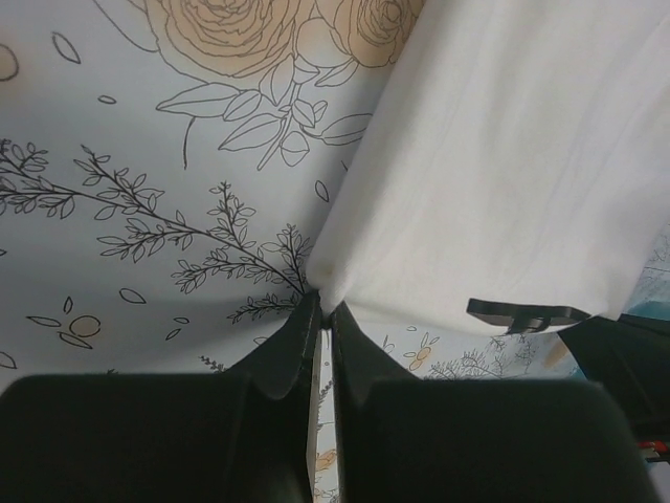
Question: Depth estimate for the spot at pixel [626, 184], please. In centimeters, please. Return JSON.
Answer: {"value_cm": 22.2}

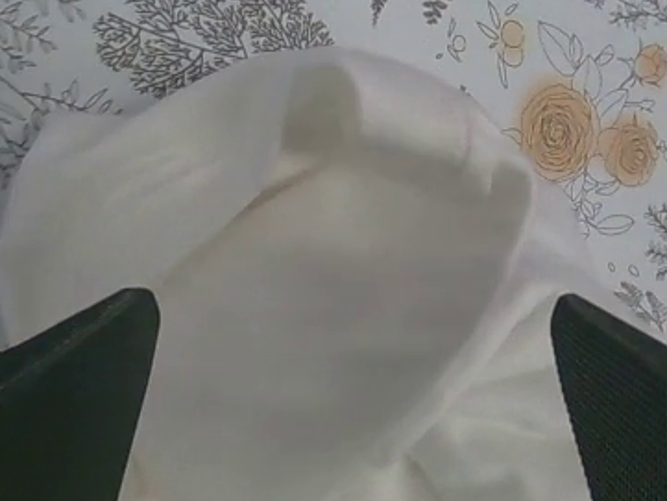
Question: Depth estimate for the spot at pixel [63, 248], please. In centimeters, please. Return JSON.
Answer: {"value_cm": 20.6}

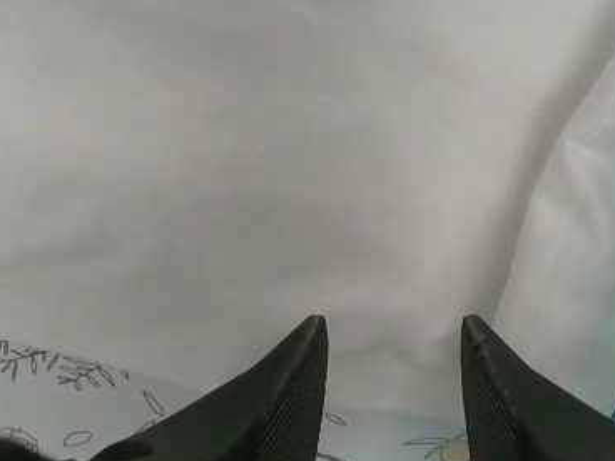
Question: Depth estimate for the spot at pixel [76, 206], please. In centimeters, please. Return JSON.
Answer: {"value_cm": 17.1}

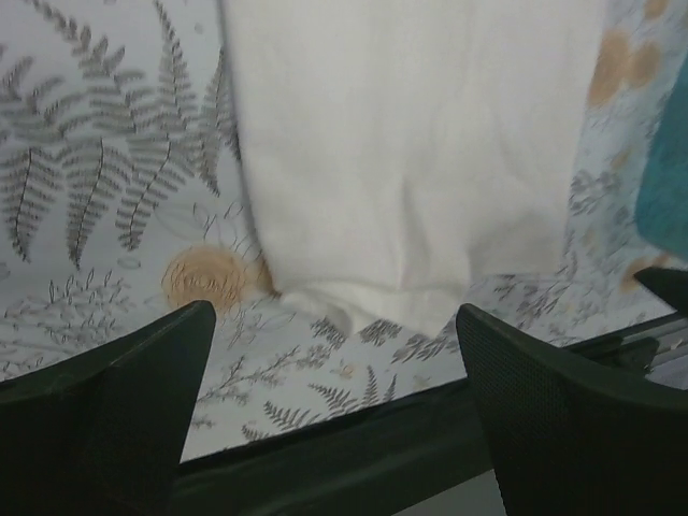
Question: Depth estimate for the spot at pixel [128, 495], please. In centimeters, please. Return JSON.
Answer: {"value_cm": 9.1}

